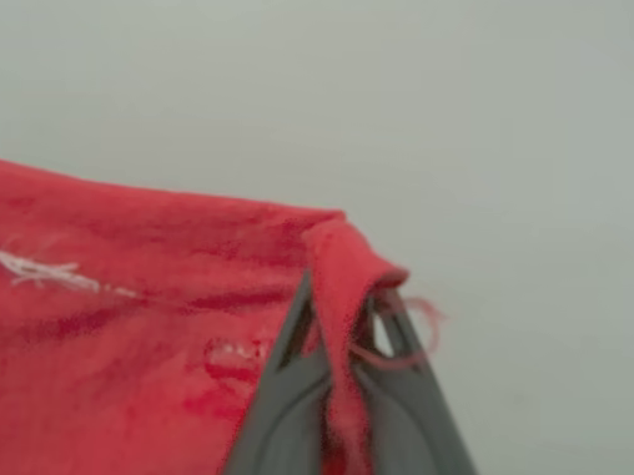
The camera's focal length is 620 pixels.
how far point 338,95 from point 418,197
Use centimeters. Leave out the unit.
11.8
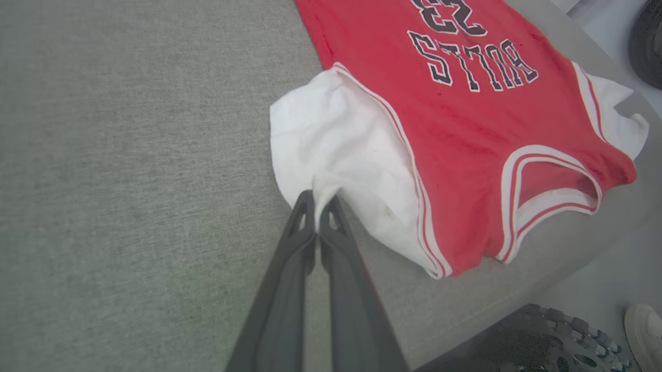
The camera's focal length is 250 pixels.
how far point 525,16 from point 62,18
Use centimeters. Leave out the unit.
55.2
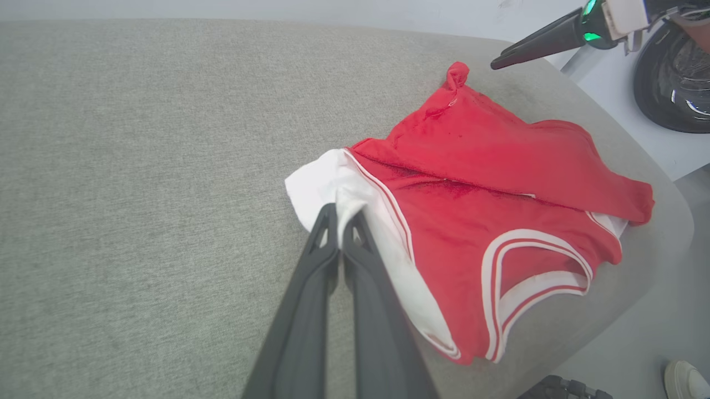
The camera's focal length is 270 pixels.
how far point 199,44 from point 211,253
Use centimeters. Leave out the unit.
25.9
